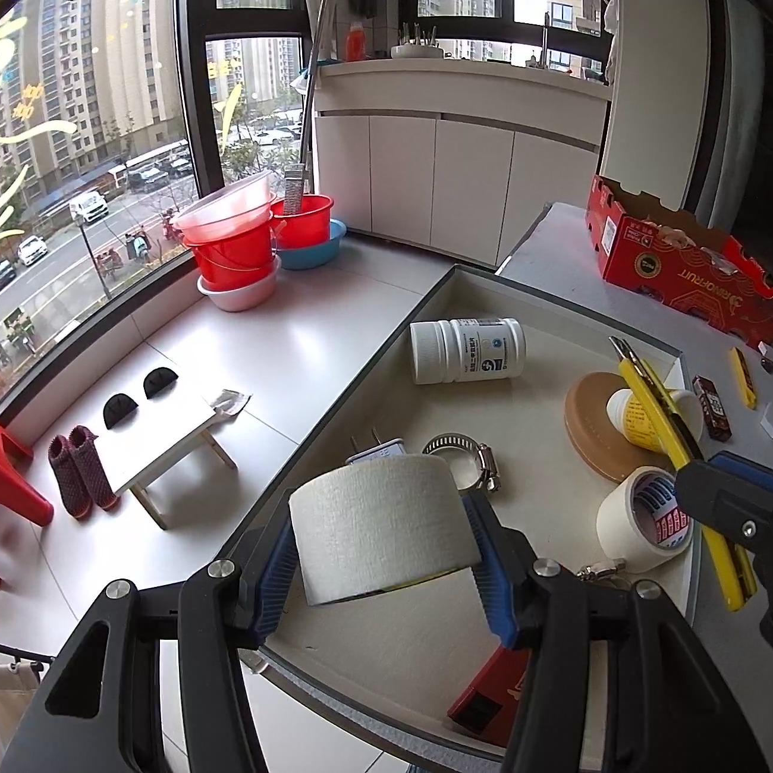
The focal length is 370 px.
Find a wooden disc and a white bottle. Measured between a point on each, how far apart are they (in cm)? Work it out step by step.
Wooden disc: pixel (601, 446), depth ≈ 17.8 cm
White bottle: pixel (449, 350), depth ≈ 20.5 cm
Offset in the image plane ≈ 10.1 cm
Depth offset = 20.5 − 17.8 = 2.7 cm
Distance = √(offset in the image plane² + depth offset²) = √(10.1² + 2.7²) = 10.5 cm
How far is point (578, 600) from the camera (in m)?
0.062
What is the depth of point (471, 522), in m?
0.100
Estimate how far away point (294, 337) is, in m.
1.119
